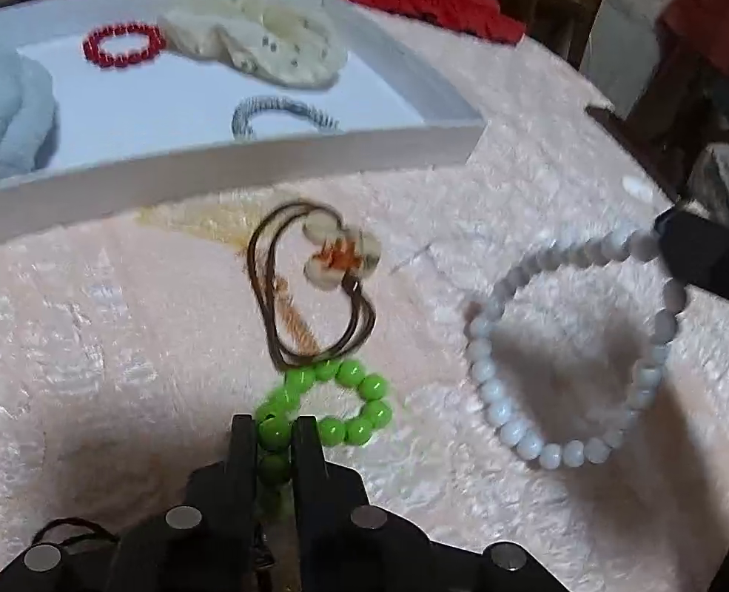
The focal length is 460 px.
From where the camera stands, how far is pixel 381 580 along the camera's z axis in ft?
0.204

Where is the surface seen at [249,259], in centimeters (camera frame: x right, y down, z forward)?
(-4.4, -1.5, 17.4)

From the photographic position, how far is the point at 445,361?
17.8 centimetres

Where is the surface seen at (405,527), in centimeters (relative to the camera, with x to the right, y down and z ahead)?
(0.9, 4.1, 7.5)

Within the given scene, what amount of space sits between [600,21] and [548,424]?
1556 mm

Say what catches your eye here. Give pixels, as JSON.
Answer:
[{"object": "pale-blue bead bracelet", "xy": [573, 351]}, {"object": "green bead bracelet", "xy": [336, 402]}]

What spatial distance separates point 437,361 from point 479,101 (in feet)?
0.881

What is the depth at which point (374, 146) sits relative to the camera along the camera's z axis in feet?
0.712

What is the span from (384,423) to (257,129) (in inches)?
6.37

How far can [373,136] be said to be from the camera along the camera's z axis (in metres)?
0.210

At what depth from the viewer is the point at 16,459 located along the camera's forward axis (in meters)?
0.100

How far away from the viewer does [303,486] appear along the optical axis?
8.7cm

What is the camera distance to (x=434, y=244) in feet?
0.711

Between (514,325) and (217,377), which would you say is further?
(514,325)

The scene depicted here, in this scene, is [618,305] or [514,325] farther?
[618,305]

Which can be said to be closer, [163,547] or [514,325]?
[163,547]

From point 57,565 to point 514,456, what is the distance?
0.156 metres

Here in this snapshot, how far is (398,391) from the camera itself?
16.2 cm
